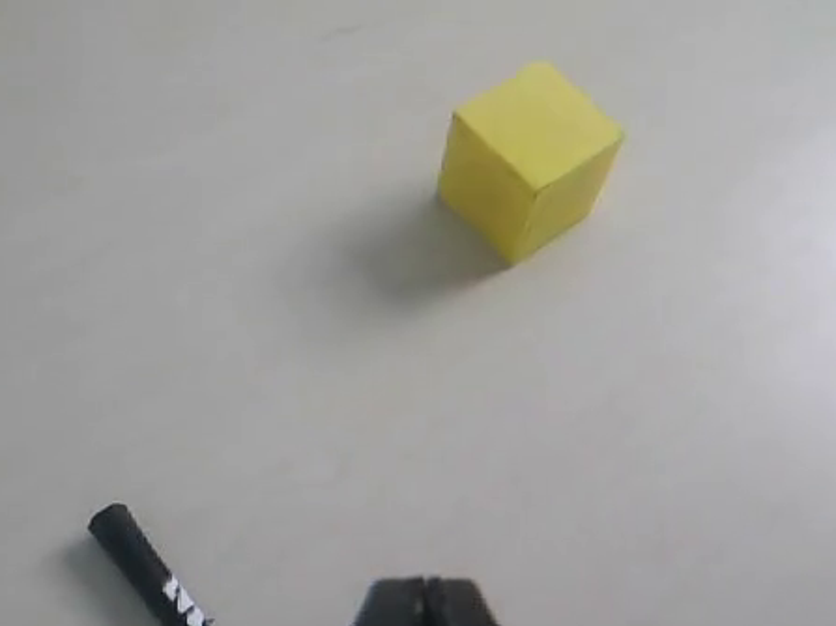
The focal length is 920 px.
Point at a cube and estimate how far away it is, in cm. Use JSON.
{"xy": [533, 159], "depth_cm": 44.0}
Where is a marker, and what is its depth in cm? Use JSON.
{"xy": [174, 602], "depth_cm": 37.0}
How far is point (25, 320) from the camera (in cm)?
42.8
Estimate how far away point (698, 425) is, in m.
0.439
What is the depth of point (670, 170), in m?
0.514
